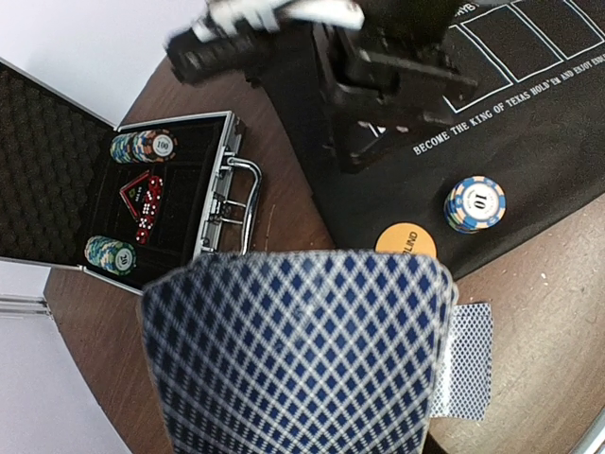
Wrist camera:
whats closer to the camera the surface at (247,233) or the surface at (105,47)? the surface at (247,233)
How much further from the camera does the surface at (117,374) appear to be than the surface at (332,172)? 2.6 inches
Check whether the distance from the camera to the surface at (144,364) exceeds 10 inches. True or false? true
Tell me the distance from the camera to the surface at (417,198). 9.9 inches
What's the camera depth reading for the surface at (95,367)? 14.2 inches
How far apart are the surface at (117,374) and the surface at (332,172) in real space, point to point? 14.7 inches
